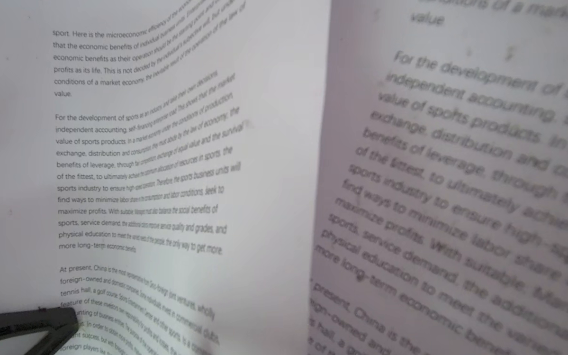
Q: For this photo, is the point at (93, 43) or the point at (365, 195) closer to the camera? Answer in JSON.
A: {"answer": "point at (365, 195)"}
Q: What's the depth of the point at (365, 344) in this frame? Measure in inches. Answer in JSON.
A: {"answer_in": 4.2}
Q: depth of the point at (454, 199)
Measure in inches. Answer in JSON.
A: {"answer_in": 4.0}
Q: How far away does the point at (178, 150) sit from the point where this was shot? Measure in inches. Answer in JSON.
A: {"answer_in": 5.4}
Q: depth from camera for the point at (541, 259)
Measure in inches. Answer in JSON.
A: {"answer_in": 3.6}
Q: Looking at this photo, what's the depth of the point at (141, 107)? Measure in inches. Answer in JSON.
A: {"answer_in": 6.3}
